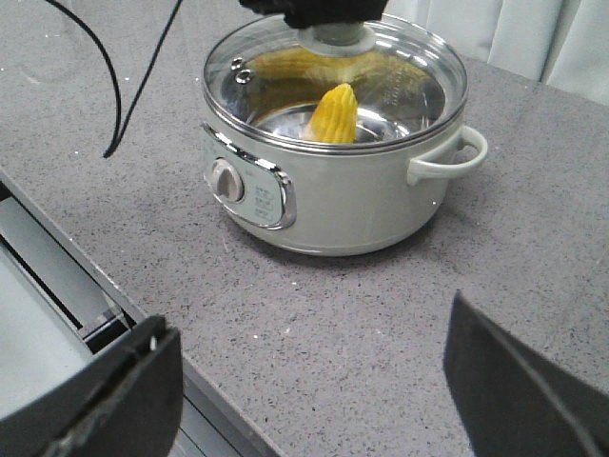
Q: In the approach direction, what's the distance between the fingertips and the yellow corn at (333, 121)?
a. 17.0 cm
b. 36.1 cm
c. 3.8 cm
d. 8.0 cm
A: b
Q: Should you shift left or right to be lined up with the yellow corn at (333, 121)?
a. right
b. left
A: a
